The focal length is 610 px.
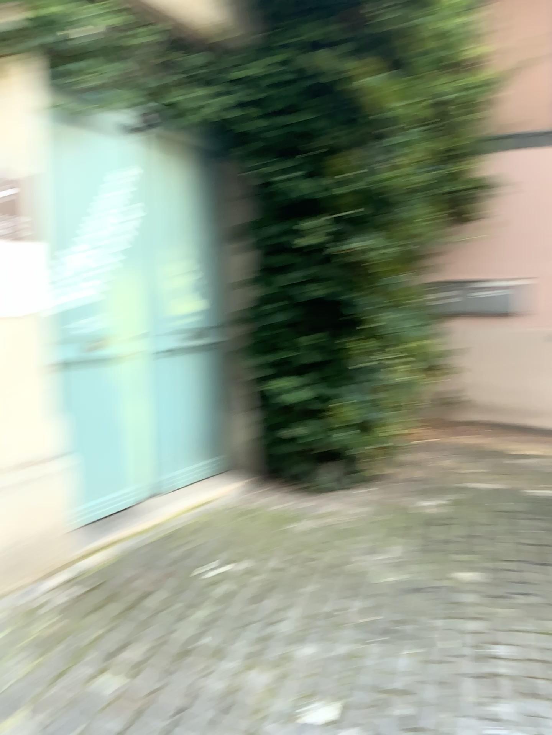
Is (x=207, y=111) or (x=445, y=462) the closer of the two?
(x=207, y=111)

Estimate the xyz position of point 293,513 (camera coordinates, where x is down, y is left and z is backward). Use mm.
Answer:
(856, -102, -3377)

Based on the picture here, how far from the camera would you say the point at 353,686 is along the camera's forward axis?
1.90 metres

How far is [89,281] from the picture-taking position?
3.27 m

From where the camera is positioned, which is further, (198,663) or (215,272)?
(215,272)

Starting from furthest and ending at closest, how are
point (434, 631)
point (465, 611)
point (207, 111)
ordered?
point (207, 111) → point (465, 611) → point (434, 631)

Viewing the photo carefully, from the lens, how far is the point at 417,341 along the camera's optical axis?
3.57 meters

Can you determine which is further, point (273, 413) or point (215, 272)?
point (273, 413)

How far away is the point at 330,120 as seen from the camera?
3.51m

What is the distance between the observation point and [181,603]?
2428mm

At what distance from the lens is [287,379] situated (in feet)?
12.4

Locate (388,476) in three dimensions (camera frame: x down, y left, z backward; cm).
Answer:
(78, -76, -408)

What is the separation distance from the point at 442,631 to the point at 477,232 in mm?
2288

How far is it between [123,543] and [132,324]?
115 cm

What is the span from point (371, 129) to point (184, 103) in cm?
106

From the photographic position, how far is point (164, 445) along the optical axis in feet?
11.4

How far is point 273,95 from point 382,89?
2.02 feet

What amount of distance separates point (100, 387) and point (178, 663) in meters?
1.66

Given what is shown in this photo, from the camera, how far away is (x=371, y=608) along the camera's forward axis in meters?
2.40

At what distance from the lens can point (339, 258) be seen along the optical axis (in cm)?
372

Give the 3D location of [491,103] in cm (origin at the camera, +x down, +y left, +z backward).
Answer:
(-158, -133, -376)

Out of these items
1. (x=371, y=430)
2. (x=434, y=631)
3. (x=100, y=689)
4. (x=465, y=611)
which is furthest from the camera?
(x=371, y=430)

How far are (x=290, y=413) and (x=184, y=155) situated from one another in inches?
67.1
